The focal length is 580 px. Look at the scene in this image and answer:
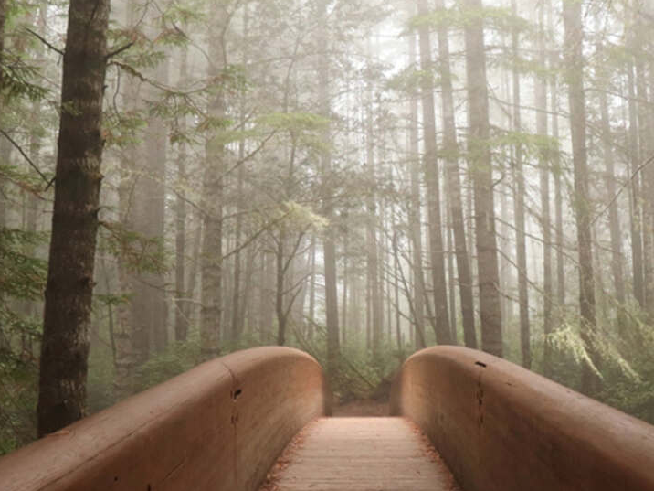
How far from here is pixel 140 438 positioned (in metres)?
2.04

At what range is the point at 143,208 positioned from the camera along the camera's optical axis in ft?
48.2

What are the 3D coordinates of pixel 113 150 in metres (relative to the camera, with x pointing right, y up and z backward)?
(-4.65, 2.05, -13.25)

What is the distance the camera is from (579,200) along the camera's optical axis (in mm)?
10445

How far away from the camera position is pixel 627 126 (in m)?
18.8

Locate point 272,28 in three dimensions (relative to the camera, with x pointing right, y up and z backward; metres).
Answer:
(-1.31, 5.34, -14.96)

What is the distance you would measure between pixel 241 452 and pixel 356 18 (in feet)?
43.9

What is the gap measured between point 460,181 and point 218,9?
21.8 feet

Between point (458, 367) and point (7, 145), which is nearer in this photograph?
point (458, 367)

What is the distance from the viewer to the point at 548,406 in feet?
7.56

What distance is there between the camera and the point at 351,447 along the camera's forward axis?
18.9 ft

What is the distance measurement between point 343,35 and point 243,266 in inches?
506

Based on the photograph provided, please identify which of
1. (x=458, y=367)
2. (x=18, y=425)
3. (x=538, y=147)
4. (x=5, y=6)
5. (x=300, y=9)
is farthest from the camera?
(x=300, y=9)

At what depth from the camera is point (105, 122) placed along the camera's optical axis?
19.5 ft

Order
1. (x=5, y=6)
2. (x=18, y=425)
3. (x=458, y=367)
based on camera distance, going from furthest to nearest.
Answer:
(x=18, y=425), (x=5, y=6), (x=458, y=367)

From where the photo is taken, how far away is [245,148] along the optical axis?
16.9 meters

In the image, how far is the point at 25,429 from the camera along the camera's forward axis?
7.49 meters

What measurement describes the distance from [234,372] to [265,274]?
72.8 feet

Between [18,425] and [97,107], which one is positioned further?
[18,425]

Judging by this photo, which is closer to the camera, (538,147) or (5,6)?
(5,6)

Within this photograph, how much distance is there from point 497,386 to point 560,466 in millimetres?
1028

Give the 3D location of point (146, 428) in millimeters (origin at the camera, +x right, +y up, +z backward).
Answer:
(-652, -667, -2120)

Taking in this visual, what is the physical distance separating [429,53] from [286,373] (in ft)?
40.4
